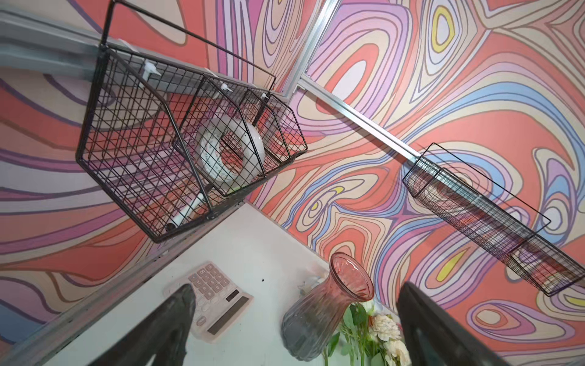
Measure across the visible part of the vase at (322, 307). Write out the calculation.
Actual span ≈ 22.7 cm
Opposite edges: (285, 347), (361, 266)
Span in pixels = √((361 - 285)² + (347 - 266)²) = 111 px
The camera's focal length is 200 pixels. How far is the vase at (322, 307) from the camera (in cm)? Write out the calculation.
Distance from the camera = focal length · actual span / span in pixels = 200 · 22.7 / 111 = 40.9 cm
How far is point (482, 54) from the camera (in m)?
0.55
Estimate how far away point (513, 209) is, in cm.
60.5
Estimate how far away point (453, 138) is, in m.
0.61
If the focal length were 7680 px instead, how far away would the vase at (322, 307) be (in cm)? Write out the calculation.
Distance from the camera = focal length · actual span / span in pixels = 7680 · 22.7 / 111 = 1570.6 cm
